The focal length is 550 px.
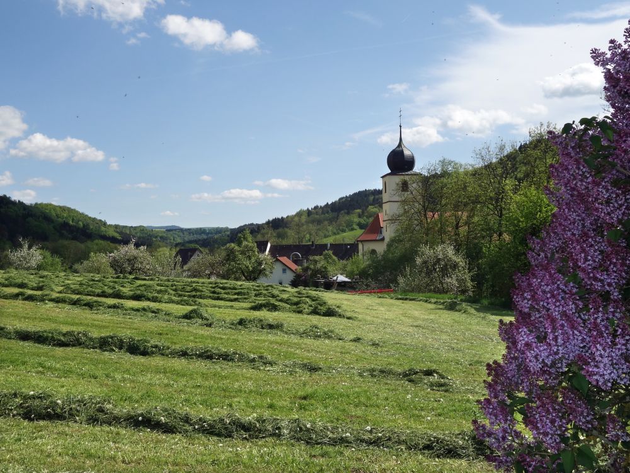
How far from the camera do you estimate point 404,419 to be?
9812 millimetres

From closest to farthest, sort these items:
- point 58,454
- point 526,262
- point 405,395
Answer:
point 58,454, point 405,395, point 526,262

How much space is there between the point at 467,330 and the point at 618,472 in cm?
2484

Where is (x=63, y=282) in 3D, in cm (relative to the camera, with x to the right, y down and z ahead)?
(-1673, 304, 3653)

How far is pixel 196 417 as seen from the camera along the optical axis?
9133 mm

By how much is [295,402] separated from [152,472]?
13.6 ft

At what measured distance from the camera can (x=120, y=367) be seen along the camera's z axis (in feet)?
45.1

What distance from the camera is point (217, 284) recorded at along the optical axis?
42125 mm

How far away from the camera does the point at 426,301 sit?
142ft

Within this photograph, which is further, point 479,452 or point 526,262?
point 526,262

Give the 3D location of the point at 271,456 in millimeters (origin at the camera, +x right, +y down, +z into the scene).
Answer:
(-606, 3045, 7602)

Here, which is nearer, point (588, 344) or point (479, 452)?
point (588, 344)

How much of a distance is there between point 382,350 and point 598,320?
16.0m

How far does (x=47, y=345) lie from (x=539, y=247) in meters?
15.9

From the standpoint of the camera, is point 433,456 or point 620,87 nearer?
point 620,87

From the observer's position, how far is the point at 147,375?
42.6ft

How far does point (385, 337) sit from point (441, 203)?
41724mm

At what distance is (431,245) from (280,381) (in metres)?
49.4

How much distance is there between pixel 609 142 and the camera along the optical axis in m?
4.00

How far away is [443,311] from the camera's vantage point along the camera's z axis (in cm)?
3778

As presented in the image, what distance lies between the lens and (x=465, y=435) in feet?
28.0

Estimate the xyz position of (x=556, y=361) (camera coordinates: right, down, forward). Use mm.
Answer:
(1691, 871, 3846)

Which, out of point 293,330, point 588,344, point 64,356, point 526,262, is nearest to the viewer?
point 588,344
